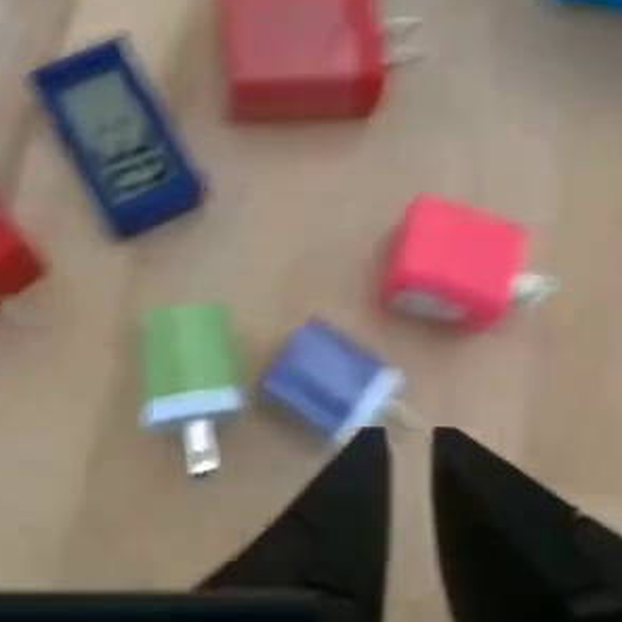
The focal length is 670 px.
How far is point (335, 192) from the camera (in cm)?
25.8
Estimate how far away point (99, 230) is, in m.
0.238
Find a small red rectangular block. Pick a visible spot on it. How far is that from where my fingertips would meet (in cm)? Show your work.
Where the fingertips would meet: at (409, 450), depth ≈ 10.9 cm
Small red rectangular block: at (461, 249), depth ≈ 22.3 cm
Ahead = object depth − fingertip depth = 22.3 − 10.9 = 11.4 cm
Right of the fingertips ≈ 2.8 cm
Down from the fingertips ≈ -4.7 cm
Distance = √(ahead² + right² + down²) = √(11.4² + 2.8² + (-4.7)²) = 12.6 cm
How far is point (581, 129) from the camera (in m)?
0.287
